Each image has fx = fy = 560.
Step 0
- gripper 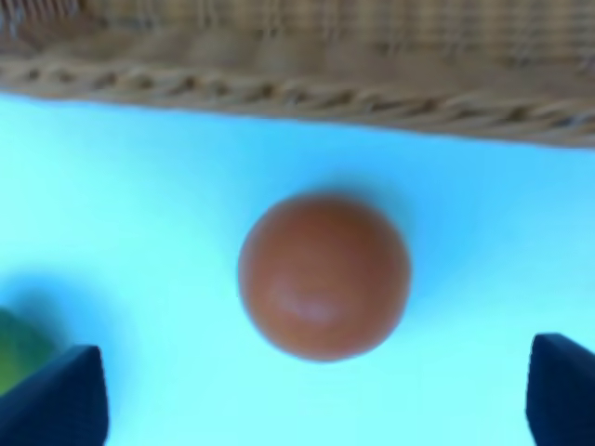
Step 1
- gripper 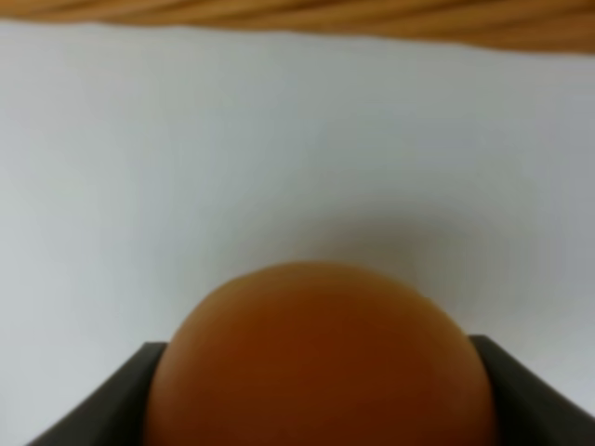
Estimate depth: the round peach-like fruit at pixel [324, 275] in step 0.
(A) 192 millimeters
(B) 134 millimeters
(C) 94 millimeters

(A)

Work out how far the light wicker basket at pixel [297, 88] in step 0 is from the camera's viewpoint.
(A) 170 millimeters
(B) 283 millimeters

(A)

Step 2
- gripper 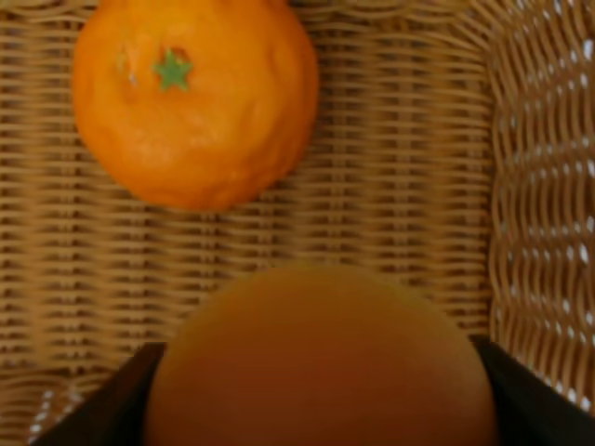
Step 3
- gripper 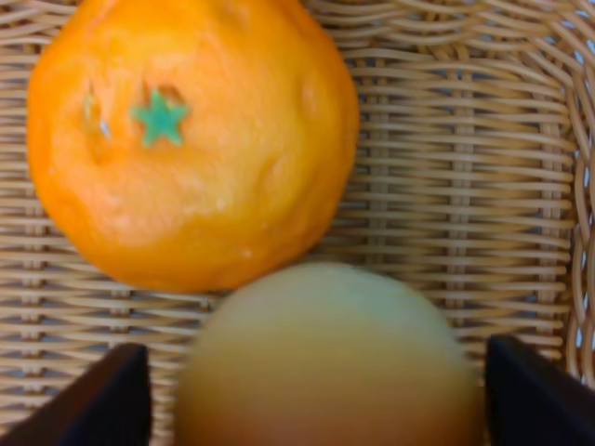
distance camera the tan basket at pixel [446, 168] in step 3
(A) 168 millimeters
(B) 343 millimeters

(A)

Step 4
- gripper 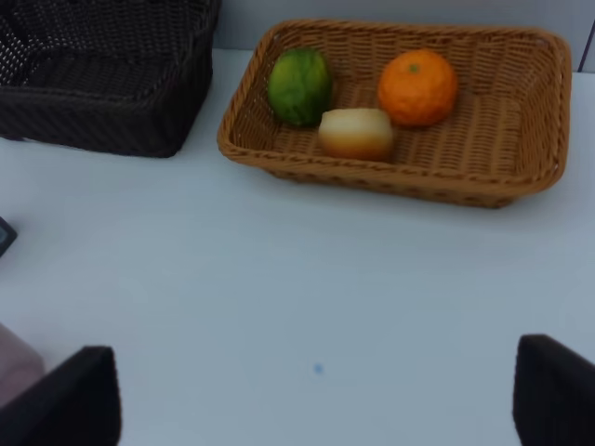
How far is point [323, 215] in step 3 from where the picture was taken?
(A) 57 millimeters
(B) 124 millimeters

(B)

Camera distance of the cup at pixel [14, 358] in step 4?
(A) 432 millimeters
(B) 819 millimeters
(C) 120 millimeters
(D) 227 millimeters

(A)

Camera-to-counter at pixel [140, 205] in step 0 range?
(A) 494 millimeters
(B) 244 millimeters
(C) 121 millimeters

(B)

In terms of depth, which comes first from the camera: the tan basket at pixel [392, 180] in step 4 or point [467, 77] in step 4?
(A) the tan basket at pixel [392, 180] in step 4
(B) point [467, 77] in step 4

(A)

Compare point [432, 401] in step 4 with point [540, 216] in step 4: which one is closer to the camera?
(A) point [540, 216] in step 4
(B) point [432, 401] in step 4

(B)

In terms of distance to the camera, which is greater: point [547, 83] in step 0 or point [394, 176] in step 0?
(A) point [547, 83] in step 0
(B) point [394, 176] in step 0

(B)

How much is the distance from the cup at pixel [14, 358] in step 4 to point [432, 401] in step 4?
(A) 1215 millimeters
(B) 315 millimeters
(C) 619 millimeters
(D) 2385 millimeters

(B)

